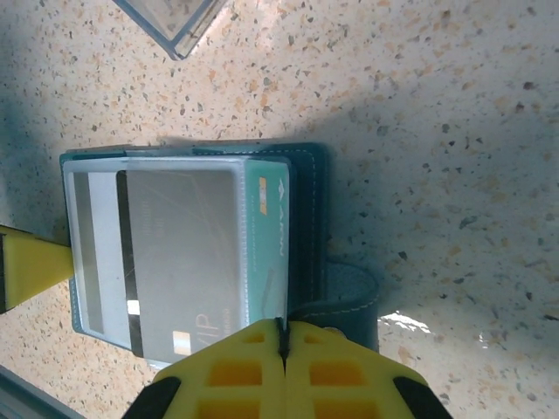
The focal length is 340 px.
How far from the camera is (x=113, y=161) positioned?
15.4 centimetres

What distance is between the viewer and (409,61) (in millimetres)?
99

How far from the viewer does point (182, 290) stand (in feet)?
0.460

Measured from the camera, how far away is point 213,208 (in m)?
0.126

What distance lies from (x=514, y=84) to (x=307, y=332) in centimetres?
8.3

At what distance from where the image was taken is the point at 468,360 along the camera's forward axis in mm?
104

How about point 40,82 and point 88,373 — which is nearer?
point 40,82

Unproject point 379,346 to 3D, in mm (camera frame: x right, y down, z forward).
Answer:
(34, 46, 118)

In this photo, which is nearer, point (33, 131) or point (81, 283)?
point (81, 283)

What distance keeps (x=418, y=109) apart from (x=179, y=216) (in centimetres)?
9.4

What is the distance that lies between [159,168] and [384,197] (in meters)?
0.088

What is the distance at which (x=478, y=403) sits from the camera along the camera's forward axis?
10.5 cm

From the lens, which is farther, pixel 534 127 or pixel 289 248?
pixel 289 248

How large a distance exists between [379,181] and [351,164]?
0.011m

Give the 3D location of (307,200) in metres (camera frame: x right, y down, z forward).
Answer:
(0.009, -0.004, 0.117)

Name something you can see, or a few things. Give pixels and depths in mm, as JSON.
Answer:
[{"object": "grey card", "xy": [175, 252], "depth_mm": 140}, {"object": "small tray", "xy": [183, 26], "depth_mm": 136}, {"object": "teal card", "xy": [269, 217], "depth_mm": 114}]

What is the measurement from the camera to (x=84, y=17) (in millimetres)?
166

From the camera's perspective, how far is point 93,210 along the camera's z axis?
0.546ft
